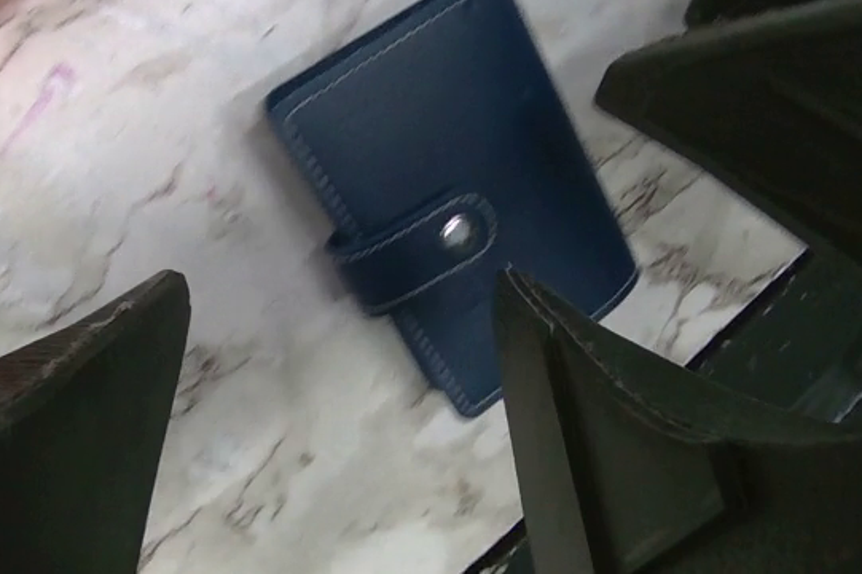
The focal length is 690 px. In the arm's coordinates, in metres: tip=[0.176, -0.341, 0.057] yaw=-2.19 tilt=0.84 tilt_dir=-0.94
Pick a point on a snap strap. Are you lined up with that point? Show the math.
Snap strap: at (458, 233)
Where the gripper would land if lowered vertically: (295, 253)
Error right in the picture ≈ 0.036 m
Error up in the picture ≈ 0.008 m
Picture right, in the arm's axes = (cos(yaw), sin(yaw)) = (cos(-2.19), sin(-2.19)) = (-0.580, -0.814)
Picture up, in the arm's axes = (-sin(yaw), cos(yaw)) = (0.814, -0.580)
Move = error right * picture right + error up * picture up = 0.036 * (-0.580, -0.814) + 0.008 * (0.814, -0.580) = (-0.014, -0.034) m
Target = tip + move = (0.176, -0.341) + (-0.014, -0.034) = (0.162, -0.375) m
Length of the move = sqrt((-0.014)^2 + (-0.034)^2) = 0.037 m
Lined up (within 0.02 m)? 0.037 >= 0.02, so no
